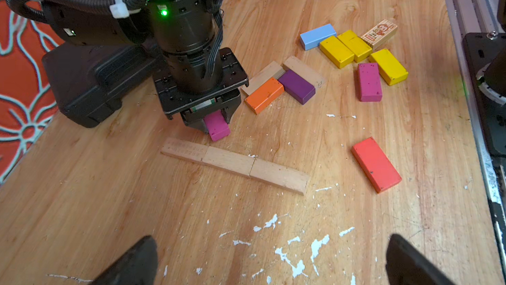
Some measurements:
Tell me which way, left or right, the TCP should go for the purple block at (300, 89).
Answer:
right
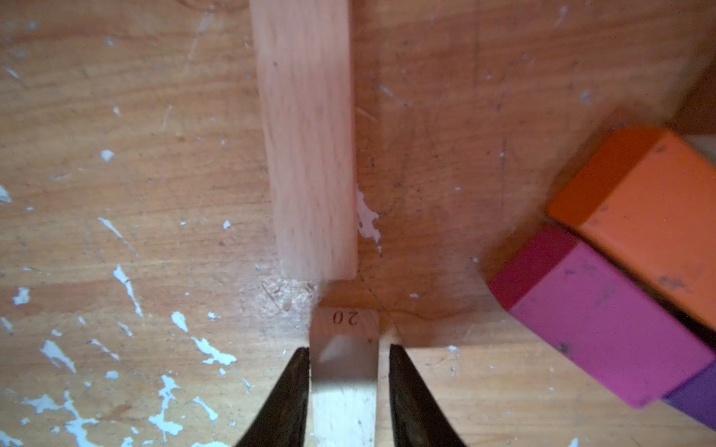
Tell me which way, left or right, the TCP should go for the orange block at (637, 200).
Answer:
right
